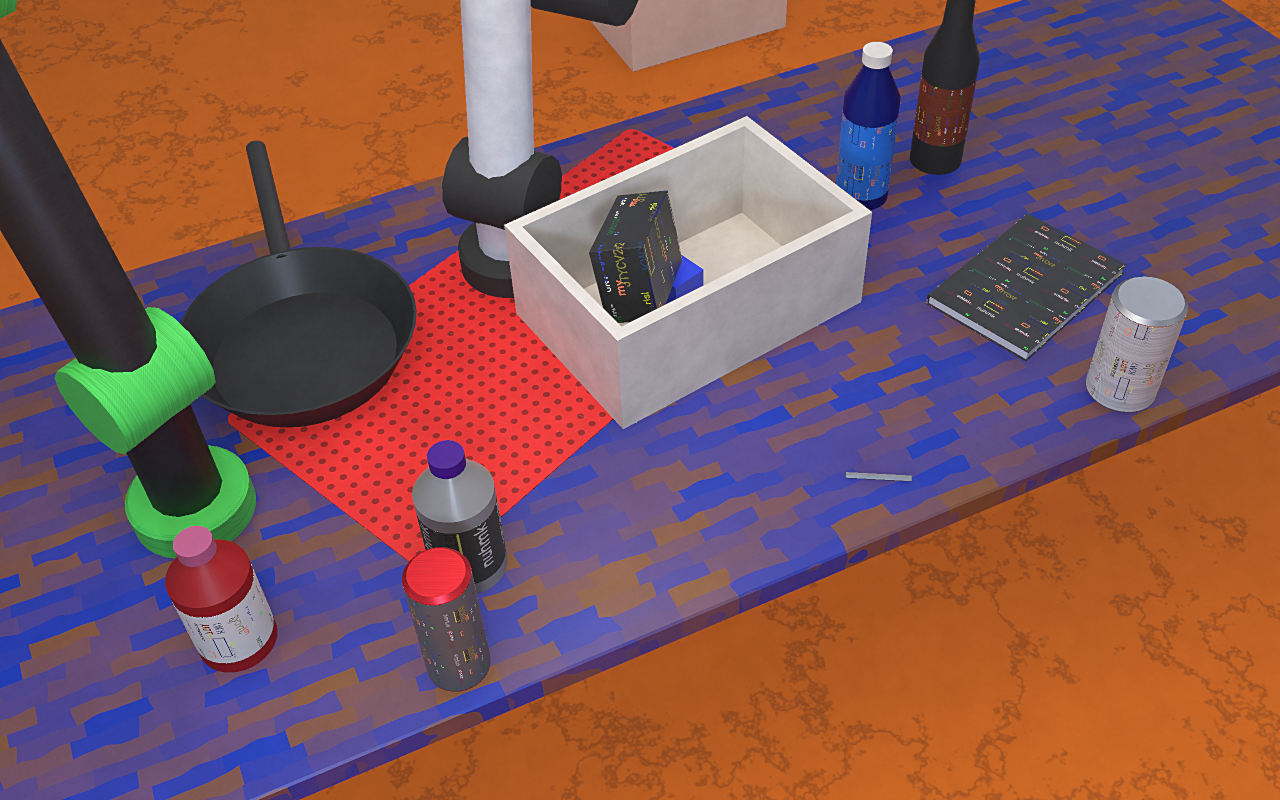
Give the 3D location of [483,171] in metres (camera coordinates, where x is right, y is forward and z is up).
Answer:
(-0.156, 1.315, 0.227)

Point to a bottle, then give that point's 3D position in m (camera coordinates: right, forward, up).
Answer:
(869, 129), at (0.244, 1.402, 0.287)

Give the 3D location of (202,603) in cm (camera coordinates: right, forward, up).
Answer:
(-34.2, 103.2, -15.9)

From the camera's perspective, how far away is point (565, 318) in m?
1.269

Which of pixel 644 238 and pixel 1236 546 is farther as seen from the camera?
pixel 1236 546

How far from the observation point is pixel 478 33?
1223 millimetres

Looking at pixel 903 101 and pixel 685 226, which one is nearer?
pixel 685 226

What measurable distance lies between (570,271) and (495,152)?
15.1cm

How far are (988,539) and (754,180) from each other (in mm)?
751

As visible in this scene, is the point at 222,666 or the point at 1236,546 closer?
the point at 222,666

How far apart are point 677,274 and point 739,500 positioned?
0.884 ft

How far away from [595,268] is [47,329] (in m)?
0.603

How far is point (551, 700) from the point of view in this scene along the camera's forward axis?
5.745ft

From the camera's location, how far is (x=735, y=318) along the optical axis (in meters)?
1.267

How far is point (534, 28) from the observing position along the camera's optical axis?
286.6 cm

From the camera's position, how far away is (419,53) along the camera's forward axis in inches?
110.79

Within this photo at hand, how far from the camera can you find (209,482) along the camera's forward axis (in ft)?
3.842

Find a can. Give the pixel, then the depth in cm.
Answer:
[447,618], 100.3 cm

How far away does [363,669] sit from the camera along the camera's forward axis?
3.613 ft
